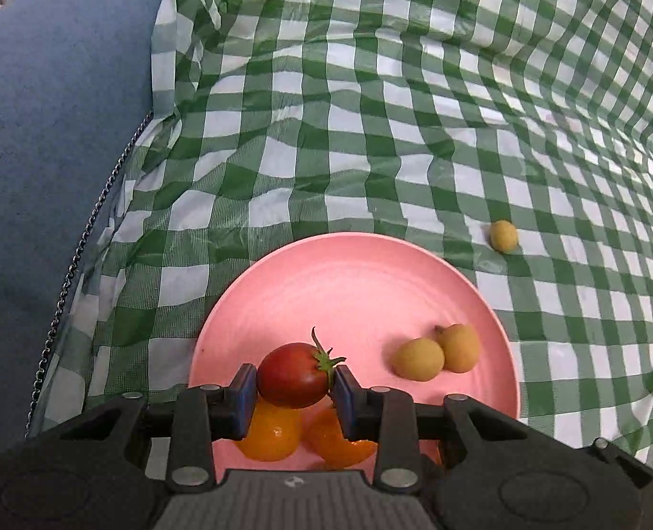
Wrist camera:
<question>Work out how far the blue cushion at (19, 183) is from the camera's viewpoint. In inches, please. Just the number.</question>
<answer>4.9</answer>
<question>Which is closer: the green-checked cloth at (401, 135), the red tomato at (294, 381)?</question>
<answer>red tomato</answer>
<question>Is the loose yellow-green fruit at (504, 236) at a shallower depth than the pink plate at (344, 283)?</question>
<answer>no</answer>
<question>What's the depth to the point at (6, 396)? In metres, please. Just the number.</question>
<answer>0.112</answer>
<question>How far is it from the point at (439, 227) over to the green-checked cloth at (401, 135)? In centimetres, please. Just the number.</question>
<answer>10.8</answer>
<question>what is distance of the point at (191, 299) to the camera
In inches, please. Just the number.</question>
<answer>8.4</answer>
